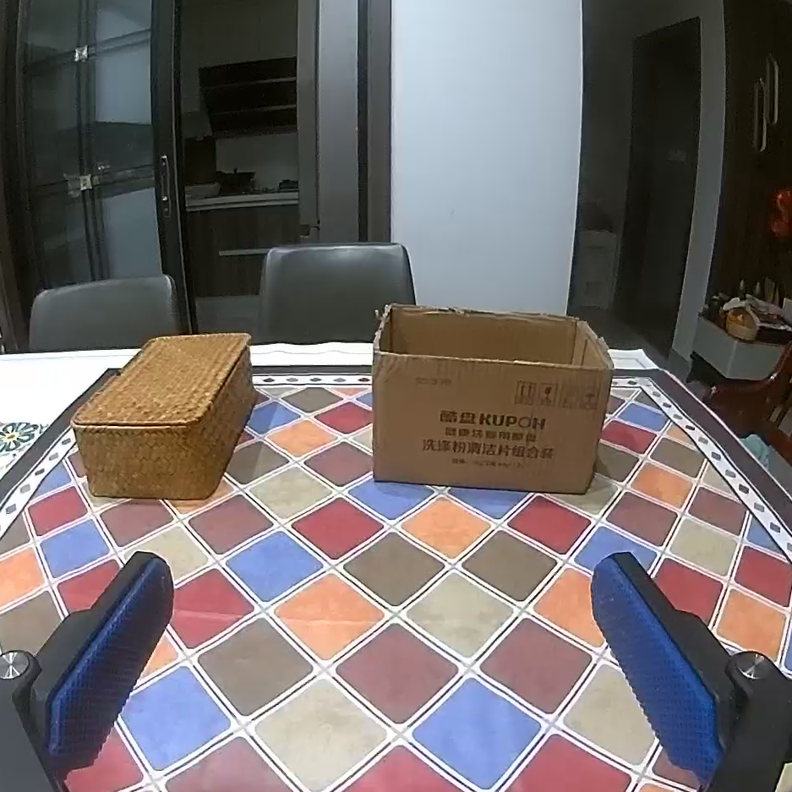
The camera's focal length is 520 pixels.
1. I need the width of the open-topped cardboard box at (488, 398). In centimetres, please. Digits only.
23.3
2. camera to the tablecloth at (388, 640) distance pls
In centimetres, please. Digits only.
37.3
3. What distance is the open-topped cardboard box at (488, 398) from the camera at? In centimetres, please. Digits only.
48.7
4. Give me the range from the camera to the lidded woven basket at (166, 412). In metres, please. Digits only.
0.501
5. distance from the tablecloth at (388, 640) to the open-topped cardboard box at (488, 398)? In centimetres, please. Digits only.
23.9
